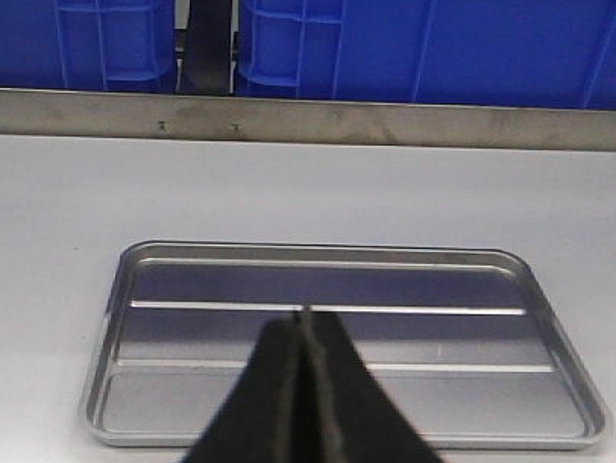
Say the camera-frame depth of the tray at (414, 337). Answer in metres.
0.400
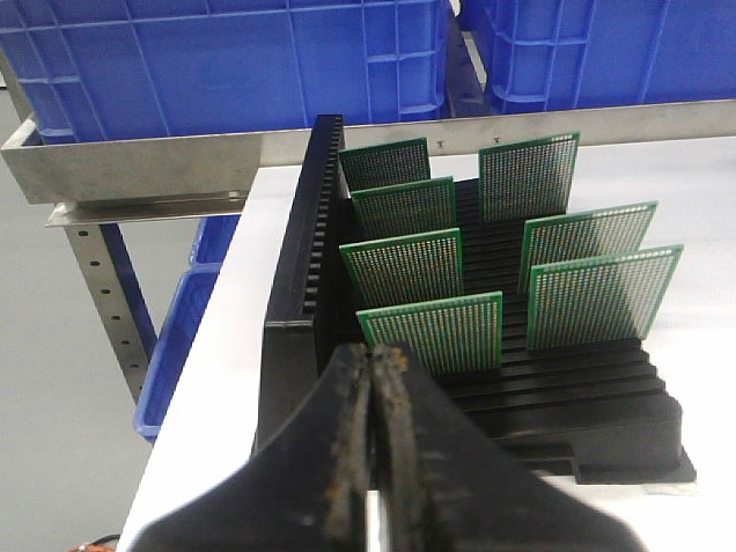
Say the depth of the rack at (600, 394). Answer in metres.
0.268
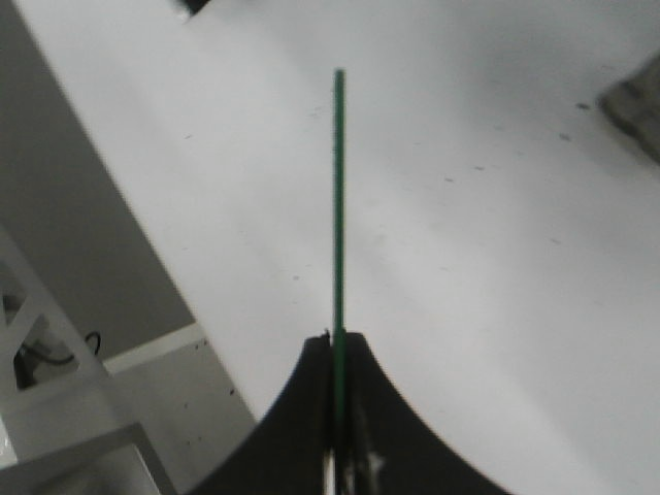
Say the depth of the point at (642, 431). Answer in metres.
0.195
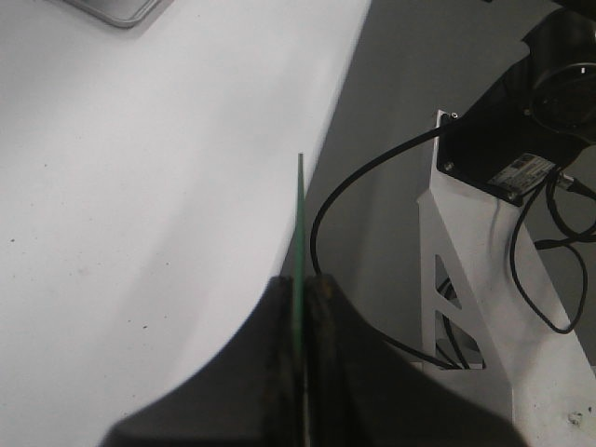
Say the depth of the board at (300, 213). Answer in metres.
0.188
